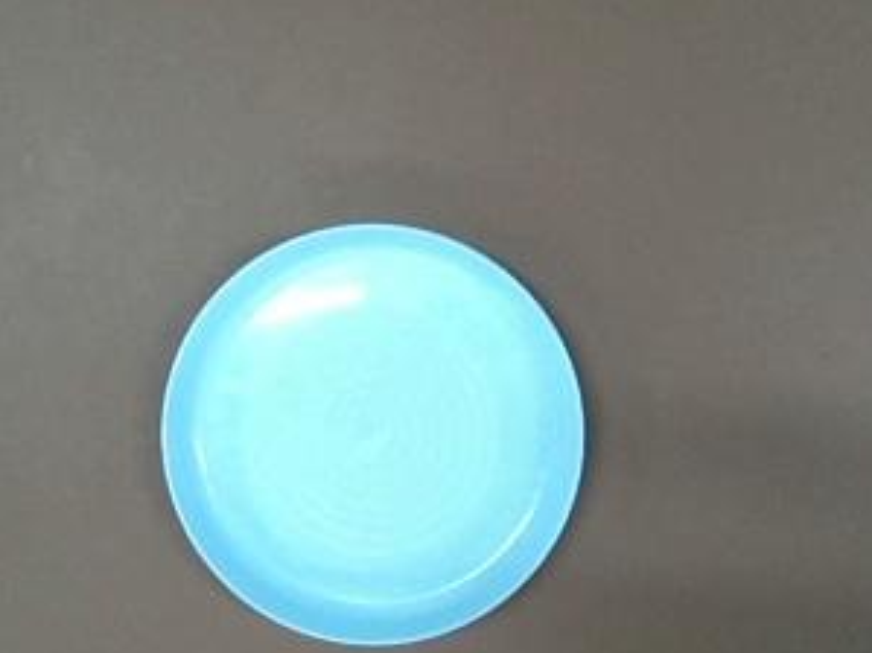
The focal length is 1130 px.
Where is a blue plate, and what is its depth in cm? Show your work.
Position in the image: (374, 432)
Endpoints: (161, 435), (584, 435)
Size in pixels = 584 − 161 = 423 px
True size ≈ 18.7 cm
Distance = focal length × true size ÷ size in pixels = 1130 × 18.7 ÷ 423 = 50.0 cm
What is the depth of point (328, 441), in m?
0.51
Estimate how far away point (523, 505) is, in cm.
50.8
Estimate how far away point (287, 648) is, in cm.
52.2
